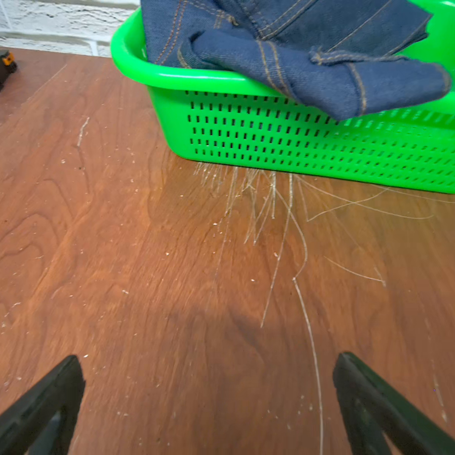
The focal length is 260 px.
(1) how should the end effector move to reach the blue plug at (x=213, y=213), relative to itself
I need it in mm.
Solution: not found
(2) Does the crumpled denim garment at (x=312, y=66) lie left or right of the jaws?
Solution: right
